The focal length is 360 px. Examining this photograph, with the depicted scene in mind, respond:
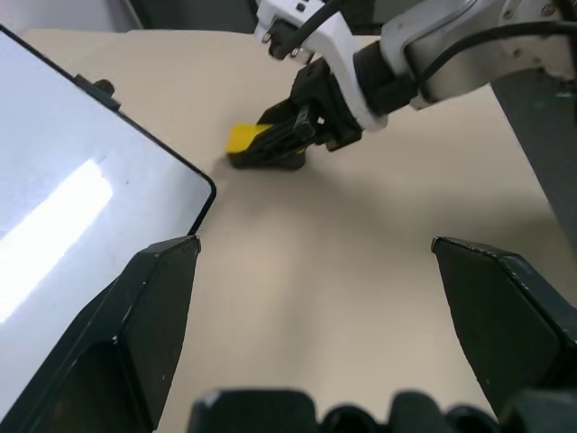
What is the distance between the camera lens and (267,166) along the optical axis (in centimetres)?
32.7

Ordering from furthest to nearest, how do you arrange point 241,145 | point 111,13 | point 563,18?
point 111,13 > point 241,145 > point 563,18

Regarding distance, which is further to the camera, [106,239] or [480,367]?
[106,239]

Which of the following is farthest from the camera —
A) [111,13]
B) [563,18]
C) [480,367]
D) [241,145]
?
[111,13]

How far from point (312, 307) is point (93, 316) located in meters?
0.181

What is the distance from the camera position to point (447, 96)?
24.0cm

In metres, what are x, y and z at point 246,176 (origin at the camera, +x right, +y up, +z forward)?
(-0.037, 0.037, 0.317)

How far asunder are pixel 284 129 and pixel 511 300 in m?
0.232

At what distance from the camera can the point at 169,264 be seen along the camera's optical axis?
7.8 cm

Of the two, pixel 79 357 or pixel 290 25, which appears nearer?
pixel 79 357

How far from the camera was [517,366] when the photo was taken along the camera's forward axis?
0.066m

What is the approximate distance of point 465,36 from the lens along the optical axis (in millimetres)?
210

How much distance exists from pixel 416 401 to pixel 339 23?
22.6cm

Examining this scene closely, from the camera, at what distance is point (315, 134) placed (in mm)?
274

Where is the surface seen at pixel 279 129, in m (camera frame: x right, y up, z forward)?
(-0.007, 0.071, 0.282)

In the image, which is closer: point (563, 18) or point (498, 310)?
point (498, 310)

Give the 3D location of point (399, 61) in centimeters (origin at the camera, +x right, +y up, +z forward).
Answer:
(7.2, 10.2, 22.9)

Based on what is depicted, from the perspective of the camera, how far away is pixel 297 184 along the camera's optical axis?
309mm

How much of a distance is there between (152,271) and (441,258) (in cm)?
7.7

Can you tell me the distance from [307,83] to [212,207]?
0.392 feet

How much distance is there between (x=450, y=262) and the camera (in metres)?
0.095

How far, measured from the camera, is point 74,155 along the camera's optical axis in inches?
8.42

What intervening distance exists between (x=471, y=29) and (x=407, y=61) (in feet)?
0.130
